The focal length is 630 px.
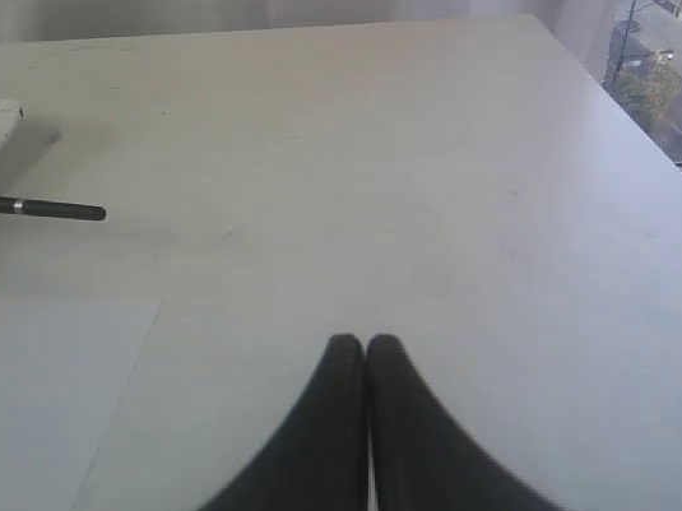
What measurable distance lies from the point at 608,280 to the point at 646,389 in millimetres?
78

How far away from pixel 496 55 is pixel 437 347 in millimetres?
417

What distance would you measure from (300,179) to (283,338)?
158mm

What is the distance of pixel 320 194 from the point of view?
0.440 meters

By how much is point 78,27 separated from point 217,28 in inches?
6.41

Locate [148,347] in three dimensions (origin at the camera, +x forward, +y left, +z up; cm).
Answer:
(33.2, 10.0, -4.7)

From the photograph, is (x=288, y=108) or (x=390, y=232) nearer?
(x=390, y=232)

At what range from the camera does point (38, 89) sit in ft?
1.924

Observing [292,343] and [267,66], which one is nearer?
[292,343]

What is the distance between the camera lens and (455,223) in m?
0.411

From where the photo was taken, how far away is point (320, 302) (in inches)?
14.00

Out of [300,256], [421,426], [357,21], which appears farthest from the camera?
[357,21]

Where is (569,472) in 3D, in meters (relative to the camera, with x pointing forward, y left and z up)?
(0.273, -0.097, -0.091)

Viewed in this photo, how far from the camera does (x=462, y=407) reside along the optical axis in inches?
11.78

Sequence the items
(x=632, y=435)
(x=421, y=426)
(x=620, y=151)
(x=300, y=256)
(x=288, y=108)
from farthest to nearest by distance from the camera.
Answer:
(x=288, y=108) → (x=620, y=151) → (x=300, y=256) → (x=632, y=435) → (x=421, y=426)

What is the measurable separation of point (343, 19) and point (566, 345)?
0.555 m

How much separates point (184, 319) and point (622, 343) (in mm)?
232

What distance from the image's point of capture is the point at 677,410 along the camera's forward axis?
295 mm

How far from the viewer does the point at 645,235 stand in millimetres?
397

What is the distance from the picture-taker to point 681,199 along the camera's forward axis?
16.78 inches

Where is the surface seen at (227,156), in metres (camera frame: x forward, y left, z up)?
(0.483, 0.088, 0.077)

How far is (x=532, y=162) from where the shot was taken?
46.9 centimetres
